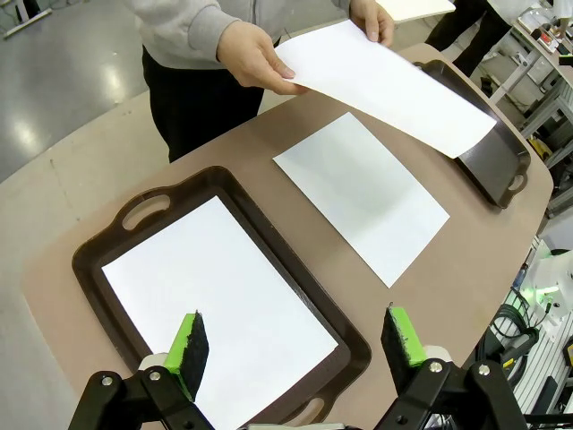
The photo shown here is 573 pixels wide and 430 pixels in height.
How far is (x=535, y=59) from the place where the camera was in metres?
1.383

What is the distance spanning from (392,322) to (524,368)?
0.860 m

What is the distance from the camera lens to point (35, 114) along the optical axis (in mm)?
1447

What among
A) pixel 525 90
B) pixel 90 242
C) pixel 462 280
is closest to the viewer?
pixel 90 242

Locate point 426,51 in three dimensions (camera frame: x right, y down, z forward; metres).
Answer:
(0.423, -0.500, 0.822)

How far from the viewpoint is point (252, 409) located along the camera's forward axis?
390 mm

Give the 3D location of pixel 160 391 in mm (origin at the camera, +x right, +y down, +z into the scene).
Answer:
(-39, 54, 85)

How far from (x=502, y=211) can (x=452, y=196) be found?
0.158 metres

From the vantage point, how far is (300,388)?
1.363 ft

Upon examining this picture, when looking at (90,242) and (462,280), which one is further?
(462,280)

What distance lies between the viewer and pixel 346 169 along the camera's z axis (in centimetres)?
58.0

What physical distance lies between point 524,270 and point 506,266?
0.264m

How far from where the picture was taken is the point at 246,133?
0.569m

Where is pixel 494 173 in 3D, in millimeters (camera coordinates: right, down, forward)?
(503, -107, 664)

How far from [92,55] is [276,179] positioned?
2.018 meters

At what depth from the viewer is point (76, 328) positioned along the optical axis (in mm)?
388

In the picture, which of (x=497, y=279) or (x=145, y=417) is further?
(x=497, y=279)

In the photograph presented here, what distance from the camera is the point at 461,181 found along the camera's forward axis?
2.080 feet

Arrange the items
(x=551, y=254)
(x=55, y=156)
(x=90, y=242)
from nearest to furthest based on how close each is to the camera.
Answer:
(x=90, y=242), (x=551, y=254), (x=55, y=156)

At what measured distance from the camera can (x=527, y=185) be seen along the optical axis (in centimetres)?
69.2

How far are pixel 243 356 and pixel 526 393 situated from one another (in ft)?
2.621

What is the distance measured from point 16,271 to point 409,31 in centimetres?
338.8

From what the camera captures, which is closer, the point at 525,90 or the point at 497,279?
the point at 497,279
